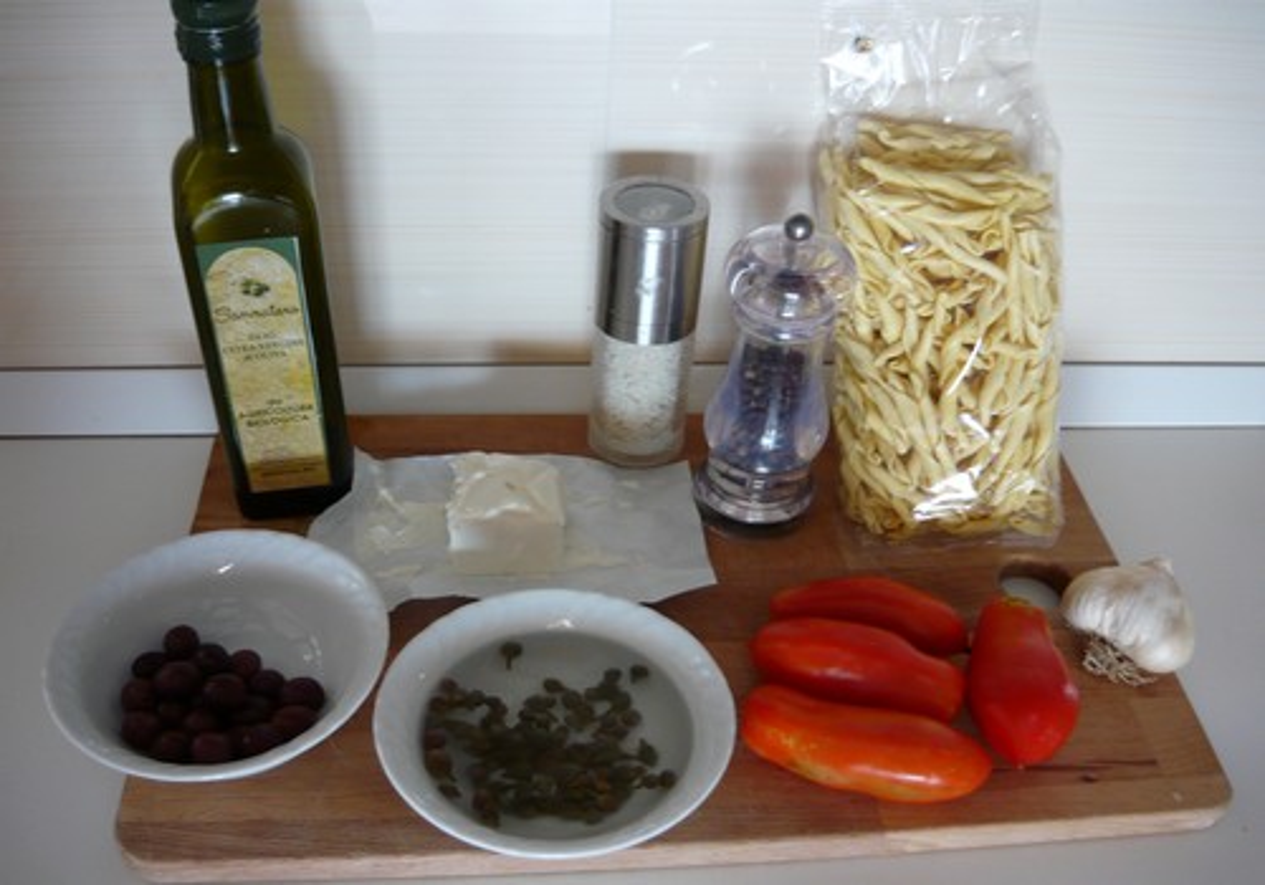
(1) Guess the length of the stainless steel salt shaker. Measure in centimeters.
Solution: 12.9 cm
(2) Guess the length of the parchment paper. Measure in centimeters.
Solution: 17.6 cm
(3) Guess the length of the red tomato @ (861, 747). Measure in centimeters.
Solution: 9.9 cm
